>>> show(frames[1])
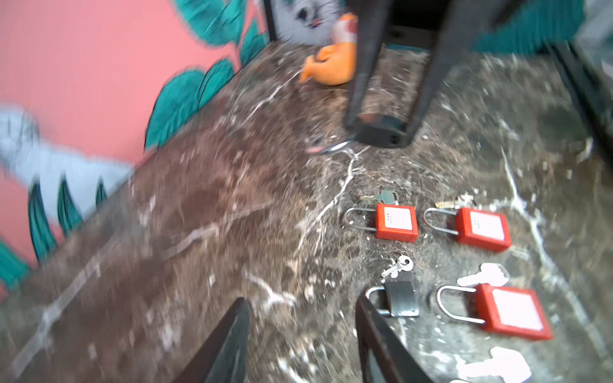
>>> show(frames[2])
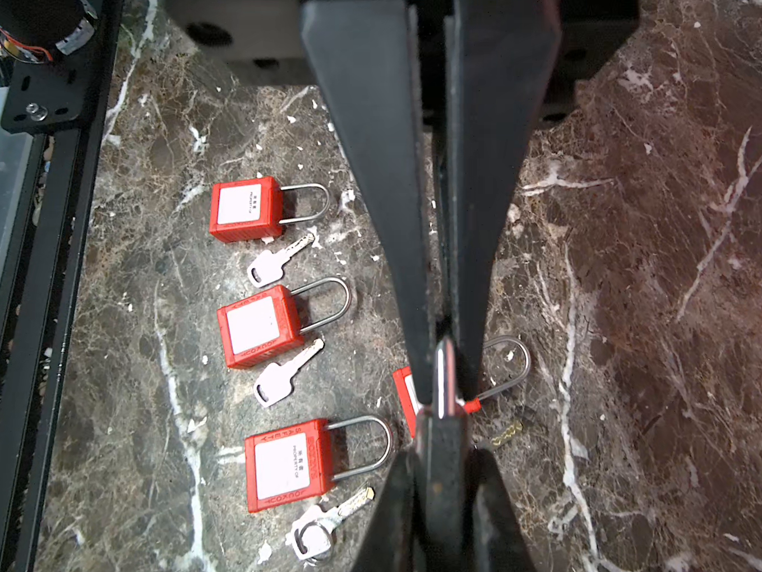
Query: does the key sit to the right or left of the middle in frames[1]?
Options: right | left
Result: right
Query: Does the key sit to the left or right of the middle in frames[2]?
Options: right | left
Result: left
